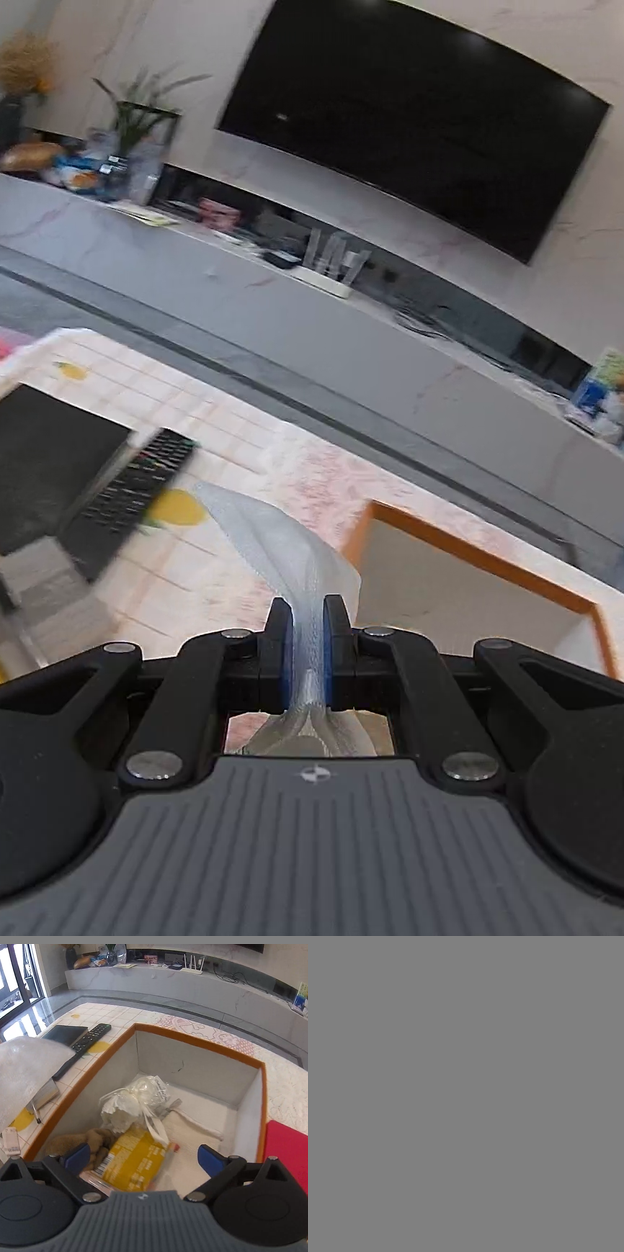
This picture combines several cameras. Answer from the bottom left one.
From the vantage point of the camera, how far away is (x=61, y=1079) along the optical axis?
329 millimetres

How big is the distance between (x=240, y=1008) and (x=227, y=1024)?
0.233 meters

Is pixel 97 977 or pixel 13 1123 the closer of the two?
pixel 13 1123

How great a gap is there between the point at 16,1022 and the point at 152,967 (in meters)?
1.553

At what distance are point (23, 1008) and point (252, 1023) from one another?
8.343 feet

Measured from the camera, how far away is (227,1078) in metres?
0.255

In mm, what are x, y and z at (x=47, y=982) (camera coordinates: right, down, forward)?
(-1299, -1466, 1567)

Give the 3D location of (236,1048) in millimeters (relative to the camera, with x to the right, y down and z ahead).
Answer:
(208, -123, 398)

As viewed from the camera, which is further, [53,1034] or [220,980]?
[220,980]

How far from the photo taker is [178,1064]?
277 mm

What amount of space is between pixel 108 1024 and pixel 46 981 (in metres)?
2.072

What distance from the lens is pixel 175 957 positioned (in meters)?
1.286

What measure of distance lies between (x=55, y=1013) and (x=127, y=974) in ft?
2.587

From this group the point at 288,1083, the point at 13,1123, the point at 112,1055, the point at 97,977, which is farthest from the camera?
the point at 97,977

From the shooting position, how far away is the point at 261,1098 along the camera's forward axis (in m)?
0.178

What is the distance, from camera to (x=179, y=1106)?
0.937 ft

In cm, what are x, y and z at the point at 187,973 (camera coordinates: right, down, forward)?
(29.3, -104.8, 120.2)

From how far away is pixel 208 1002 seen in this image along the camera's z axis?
1.326 metres

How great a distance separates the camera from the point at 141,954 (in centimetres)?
139.3

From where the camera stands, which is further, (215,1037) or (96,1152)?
(215,1037)

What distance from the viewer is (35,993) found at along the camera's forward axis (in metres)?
1.685

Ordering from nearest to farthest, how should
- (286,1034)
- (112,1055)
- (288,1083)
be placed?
(112,1055) → (288,1083) → (286,1034)

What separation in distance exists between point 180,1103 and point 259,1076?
13.0 cm
